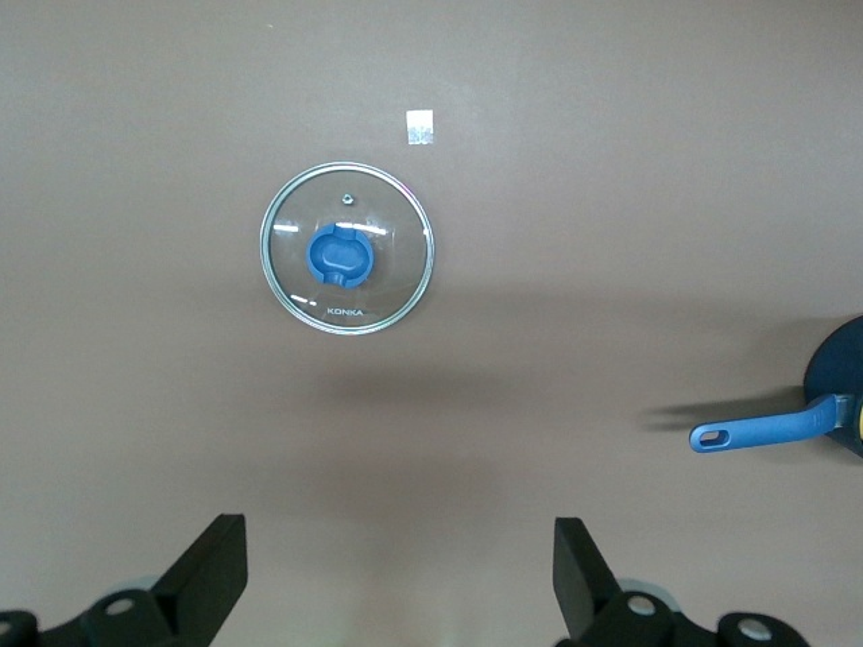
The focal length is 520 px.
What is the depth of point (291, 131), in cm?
49.3
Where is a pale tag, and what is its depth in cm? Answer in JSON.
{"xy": [422, 128], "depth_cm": 49.6}
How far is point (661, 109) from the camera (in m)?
0.498
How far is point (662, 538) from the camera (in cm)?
62.1
